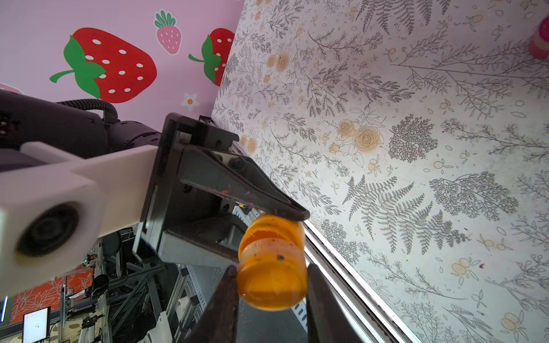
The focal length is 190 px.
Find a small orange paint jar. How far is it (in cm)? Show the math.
Location: (271, 277)
Opposite edges: (239, 260), (305, 264)
Size in the image = sqrt((305 - 239)**2 + (264 - 260)**2) = 66 px
Real size ~ 2.9 cm
Depth = focal length * real size / size in the image = 190 * 2.9 / 66 = 8.3 cm
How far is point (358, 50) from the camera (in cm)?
32.8
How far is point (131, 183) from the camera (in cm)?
11.7
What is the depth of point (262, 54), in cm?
49.8
